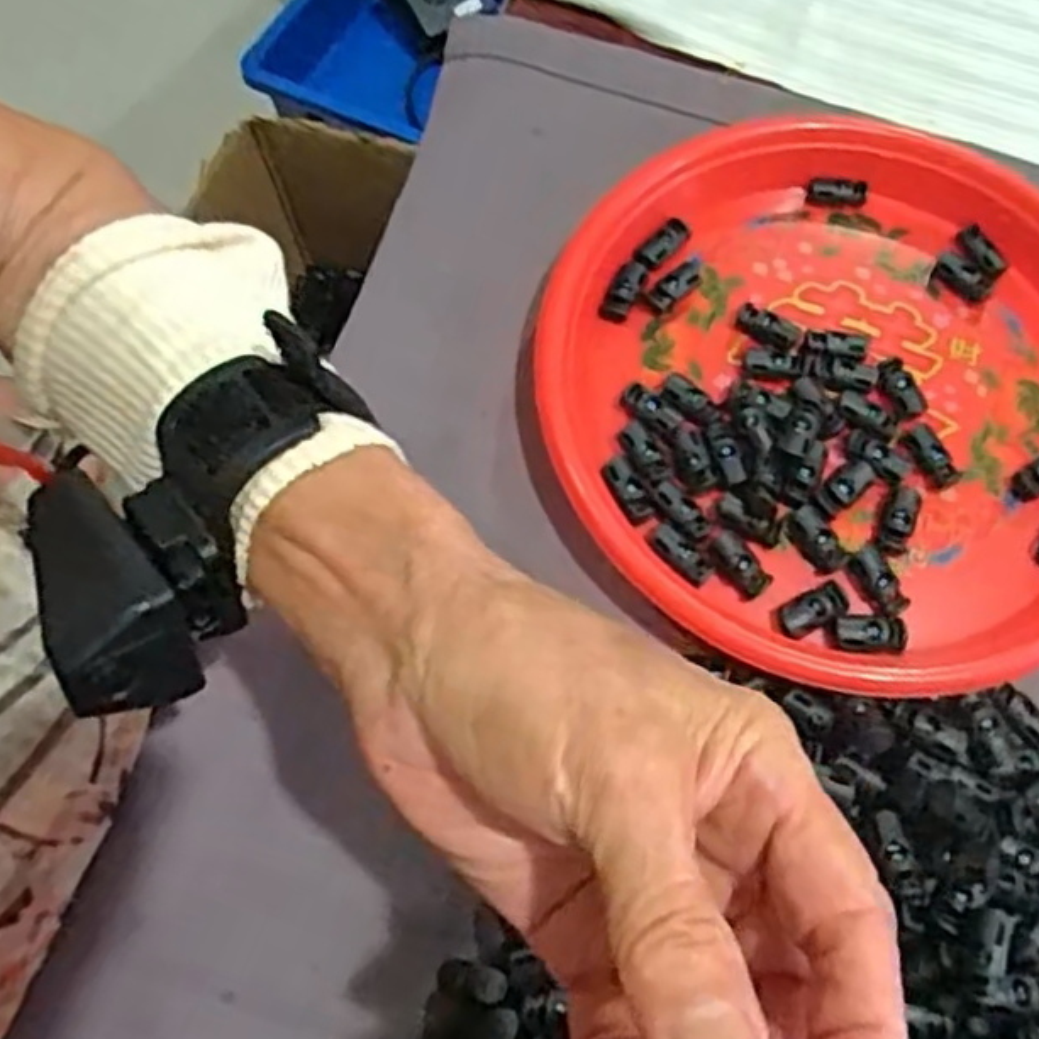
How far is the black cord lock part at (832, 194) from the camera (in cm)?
47.3
